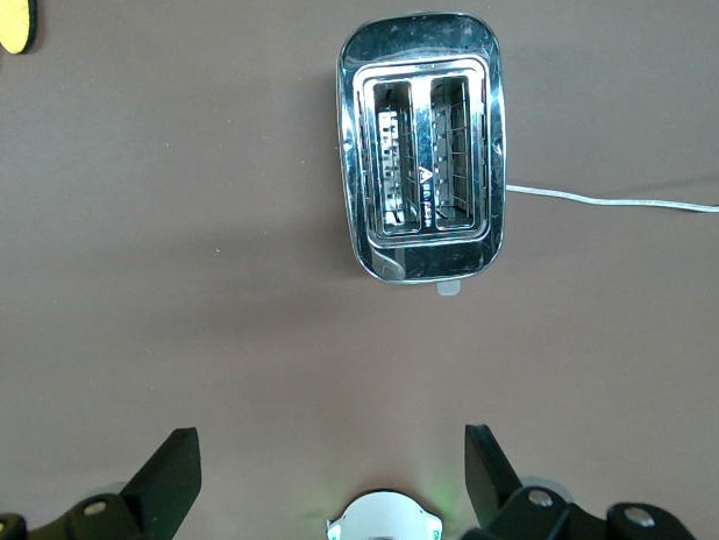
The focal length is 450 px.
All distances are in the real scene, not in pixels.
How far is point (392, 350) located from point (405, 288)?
98 millimetres

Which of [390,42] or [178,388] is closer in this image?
[390,42]

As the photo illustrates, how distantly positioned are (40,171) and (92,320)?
0.220 meters

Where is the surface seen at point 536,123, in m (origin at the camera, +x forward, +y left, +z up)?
(0.580, -0.230, 0.189)

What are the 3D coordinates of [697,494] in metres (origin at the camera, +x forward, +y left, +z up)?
(0.713, -0.542, -0.360)

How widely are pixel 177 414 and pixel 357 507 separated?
32.3 cm

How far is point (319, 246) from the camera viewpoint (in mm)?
628

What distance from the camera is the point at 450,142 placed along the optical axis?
480 millimetres

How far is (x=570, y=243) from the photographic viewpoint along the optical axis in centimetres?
61.8

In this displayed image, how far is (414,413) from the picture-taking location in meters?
0.690

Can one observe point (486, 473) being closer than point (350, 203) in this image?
Yes

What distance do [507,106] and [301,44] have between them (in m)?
0.273

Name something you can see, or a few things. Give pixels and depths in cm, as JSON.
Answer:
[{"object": "toaster", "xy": [421, 146], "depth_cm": 42.4}]

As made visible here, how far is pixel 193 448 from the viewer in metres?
0.148

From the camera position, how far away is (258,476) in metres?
0.728

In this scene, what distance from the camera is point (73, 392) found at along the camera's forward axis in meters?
0.697

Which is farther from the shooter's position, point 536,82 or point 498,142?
point 536,82

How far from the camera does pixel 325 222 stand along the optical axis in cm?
62.0
